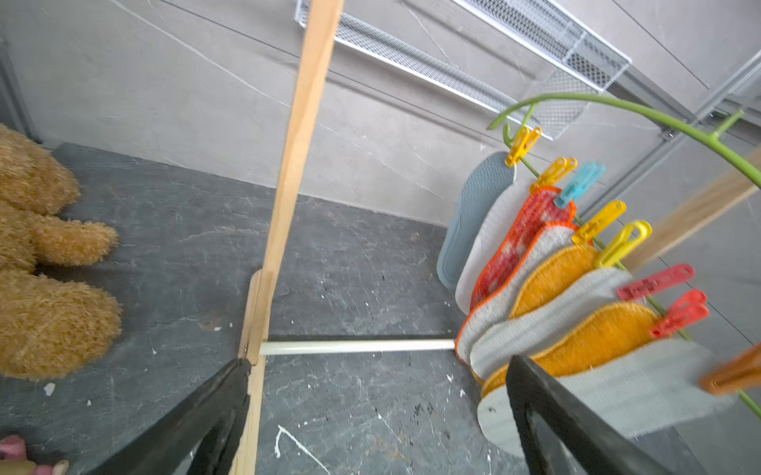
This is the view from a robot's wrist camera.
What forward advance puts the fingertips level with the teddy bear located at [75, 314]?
Roughly 0.097 m

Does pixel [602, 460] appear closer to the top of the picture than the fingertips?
No

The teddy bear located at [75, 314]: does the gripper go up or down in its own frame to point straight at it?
Down

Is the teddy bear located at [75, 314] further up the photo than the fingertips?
Yes

